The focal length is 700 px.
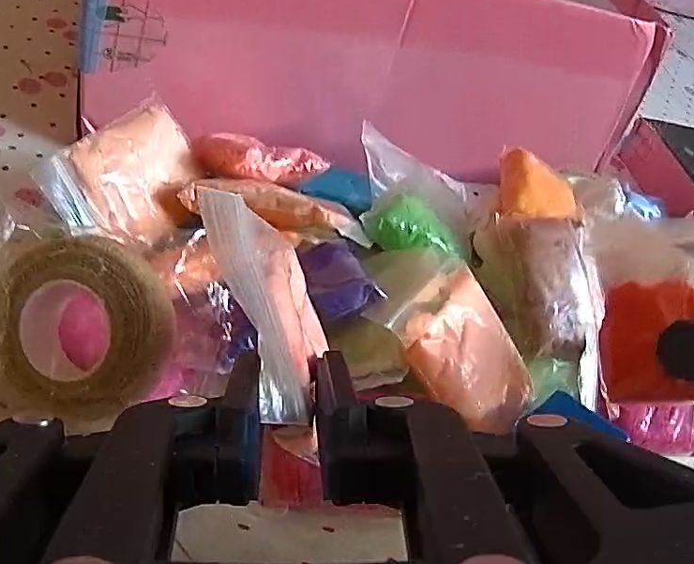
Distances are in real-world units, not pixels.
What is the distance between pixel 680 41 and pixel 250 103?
544mm

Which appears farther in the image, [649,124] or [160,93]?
[649,124]

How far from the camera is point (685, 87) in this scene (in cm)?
54.6

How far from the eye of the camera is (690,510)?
0.069m

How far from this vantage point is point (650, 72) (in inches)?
12.75

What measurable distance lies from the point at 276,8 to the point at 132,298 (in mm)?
138

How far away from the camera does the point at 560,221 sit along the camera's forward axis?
0.262m

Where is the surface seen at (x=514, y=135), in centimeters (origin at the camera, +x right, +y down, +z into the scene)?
(8.2, -7.0, 33.1)

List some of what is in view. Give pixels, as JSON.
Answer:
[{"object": "clear bag", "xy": [271, 297]}]

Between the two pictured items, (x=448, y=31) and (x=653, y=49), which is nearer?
(x=448, y=31)

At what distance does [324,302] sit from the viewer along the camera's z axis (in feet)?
0.711

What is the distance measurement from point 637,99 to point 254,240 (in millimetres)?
261

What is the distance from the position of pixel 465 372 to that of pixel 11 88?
0.250 m

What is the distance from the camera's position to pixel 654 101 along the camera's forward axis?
1.645ft

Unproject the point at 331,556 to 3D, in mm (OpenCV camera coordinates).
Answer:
(-3, 78, 188)

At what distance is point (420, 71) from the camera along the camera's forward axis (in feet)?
0.957

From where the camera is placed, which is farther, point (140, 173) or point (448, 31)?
point (448, 31)

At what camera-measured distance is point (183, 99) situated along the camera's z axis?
278mm
